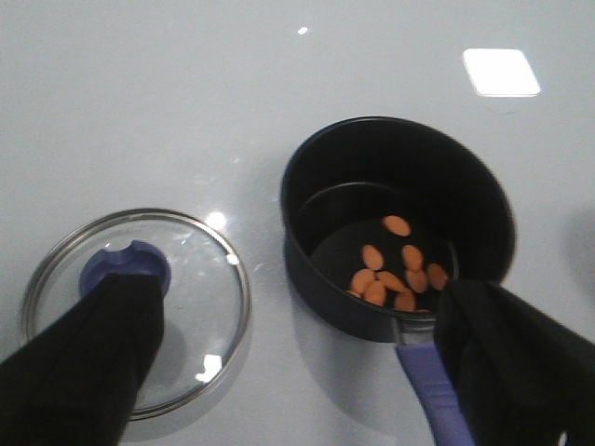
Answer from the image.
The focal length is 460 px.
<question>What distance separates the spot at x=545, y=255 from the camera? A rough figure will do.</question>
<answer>Roughly 423 millimeters from the viewpoint.</answer>
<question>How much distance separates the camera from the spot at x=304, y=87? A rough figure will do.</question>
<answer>That's 508 millimeters.</answer>
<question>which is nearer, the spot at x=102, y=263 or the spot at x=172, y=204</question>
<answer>The spot at x=102, y=263 sits closer.</answer>
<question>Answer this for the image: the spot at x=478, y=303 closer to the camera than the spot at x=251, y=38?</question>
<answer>Yes</answer>
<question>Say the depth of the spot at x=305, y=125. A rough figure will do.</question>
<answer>480 millimeters, roughly.</answer>
